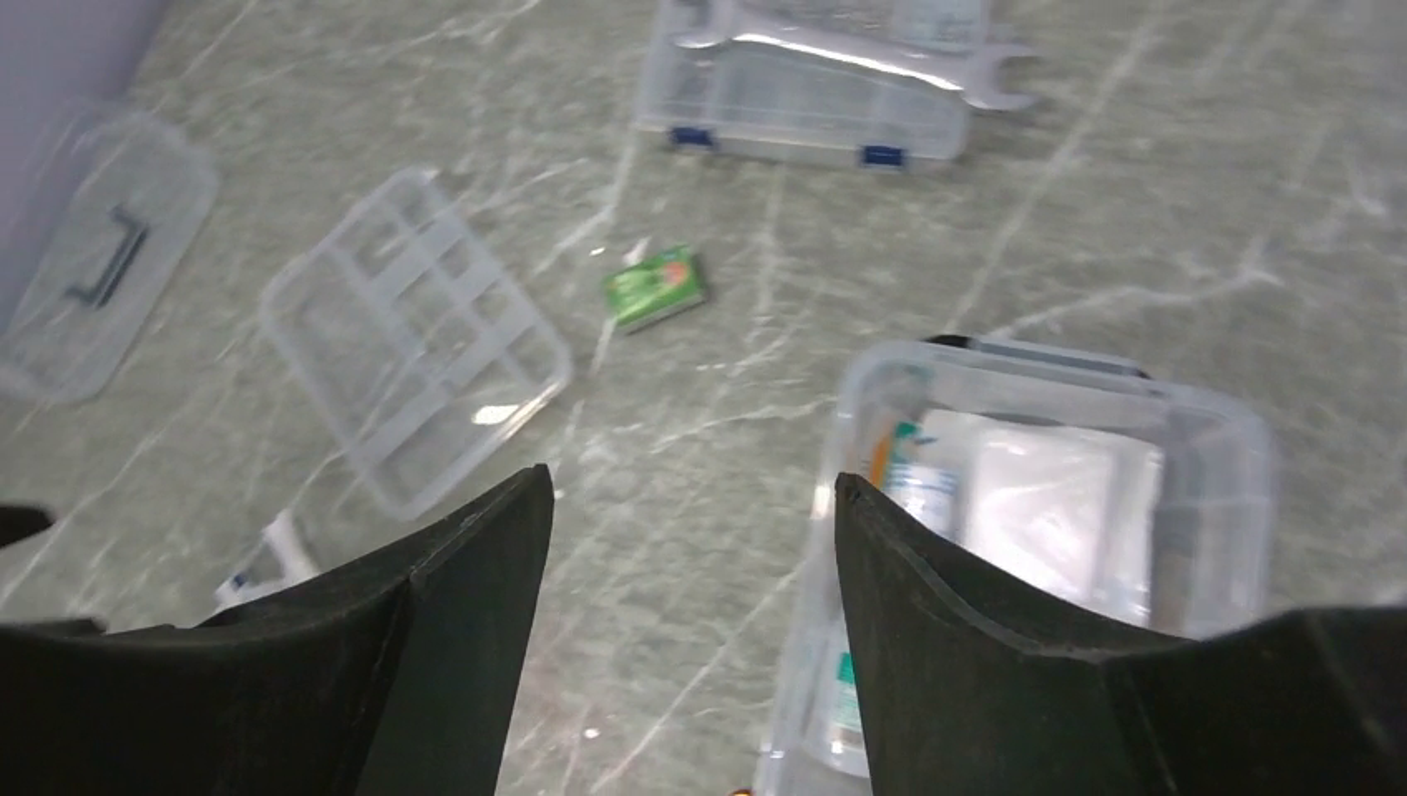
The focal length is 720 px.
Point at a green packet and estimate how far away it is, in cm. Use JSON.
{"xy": [657, 289], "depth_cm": 44.9}
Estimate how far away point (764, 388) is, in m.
0.44
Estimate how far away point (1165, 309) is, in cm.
40.0
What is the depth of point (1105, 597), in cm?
32.4
